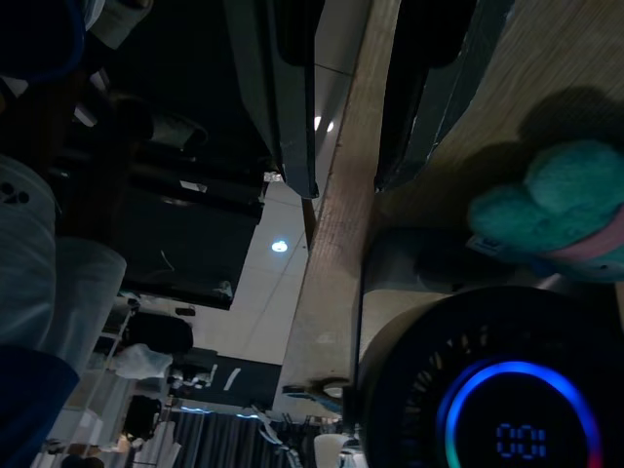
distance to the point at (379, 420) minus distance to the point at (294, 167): 3 in.
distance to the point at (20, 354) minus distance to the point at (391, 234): 13 in.
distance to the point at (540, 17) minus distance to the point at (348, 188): -3 in.
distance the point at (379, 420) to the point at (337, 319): 8 in.
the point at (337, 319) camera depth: 14 in.
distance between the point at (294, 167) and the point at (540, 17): 4 in.
